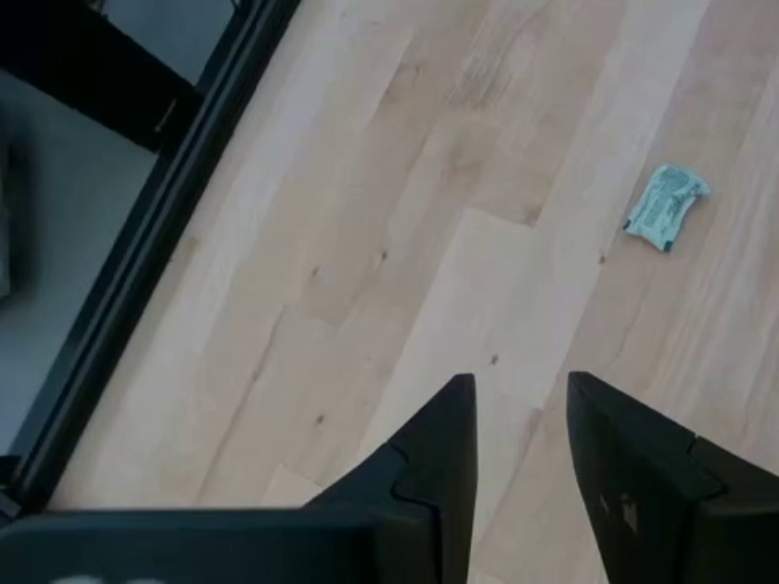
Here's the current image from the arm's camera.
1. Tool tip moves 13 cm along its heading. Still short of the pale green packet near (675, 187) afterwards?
Yes.
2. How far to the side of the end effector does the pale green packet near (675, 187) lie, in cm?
Right: 10.4 cm.
